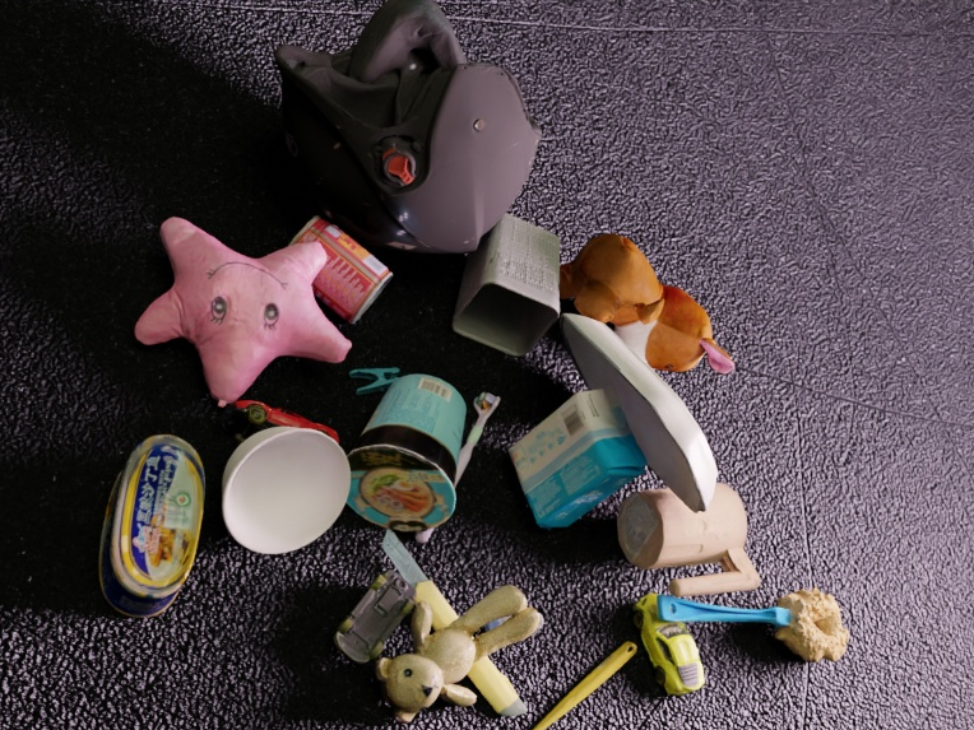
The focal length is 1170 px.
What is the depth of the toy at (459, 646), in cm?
101.7
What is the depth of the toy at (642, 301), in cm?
127.5
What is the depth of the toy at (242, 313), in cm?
107.3
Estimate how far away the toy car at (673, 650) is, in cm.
115.2
